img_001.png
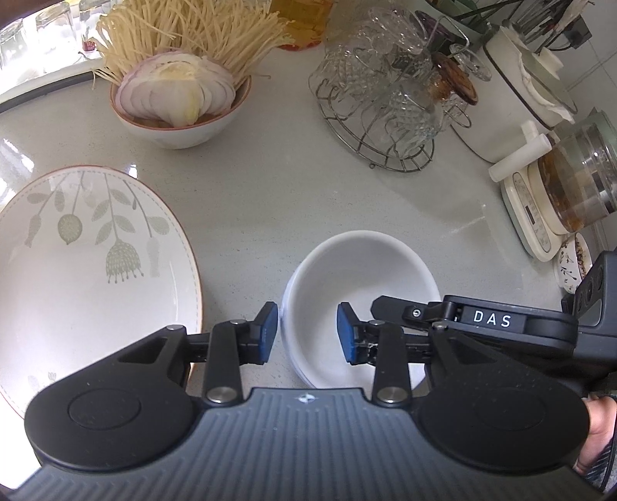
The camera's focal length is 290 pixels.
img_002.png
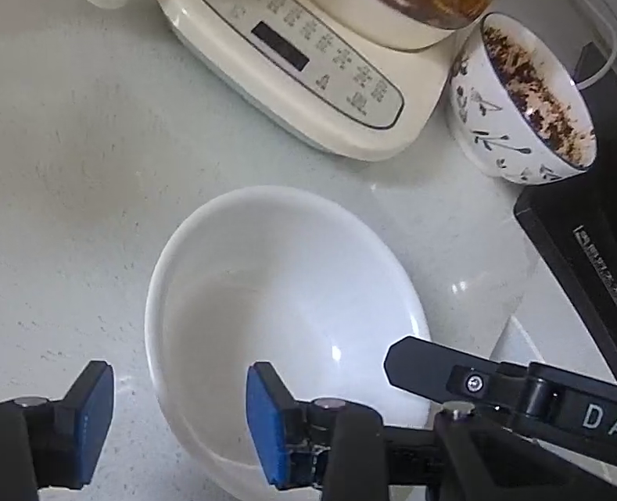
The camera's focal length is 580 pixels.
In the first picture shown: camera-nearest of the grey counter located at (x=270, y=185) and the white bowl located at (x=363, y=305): white bowl
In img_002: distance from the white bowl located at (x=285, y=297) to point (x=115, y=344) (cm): 8
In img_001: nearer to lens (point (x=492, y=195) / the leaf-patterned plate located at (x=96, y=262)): leaf-patterned plate located at (x=96, y=262)
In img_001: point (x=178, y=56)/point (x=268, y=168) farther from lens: point (x=268, y=168)
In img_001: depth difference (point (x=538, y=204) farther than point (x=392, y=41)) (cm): 17
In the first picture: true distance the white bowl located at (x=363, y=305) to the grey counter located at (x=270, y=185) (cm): 13
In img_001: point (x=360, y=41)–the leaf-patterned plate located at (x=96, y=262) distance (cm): 29
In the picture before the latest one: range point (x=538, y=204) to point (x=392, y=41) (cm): 38
